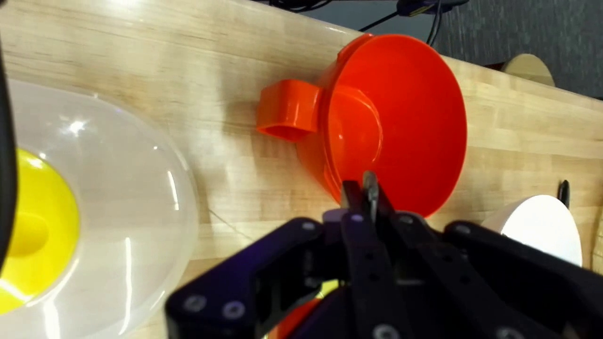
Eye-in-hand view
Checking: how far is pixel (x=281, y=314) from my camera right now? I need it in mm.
109
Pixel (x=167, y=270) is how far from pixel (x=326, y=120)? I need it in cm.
15.3
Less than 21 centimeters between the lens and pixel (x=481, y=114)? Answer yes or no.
No
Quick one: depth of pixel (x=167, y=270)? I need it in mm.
245
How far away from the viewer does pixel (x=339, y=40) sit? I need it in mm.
312
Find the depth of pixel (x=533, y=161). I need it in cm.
47.6
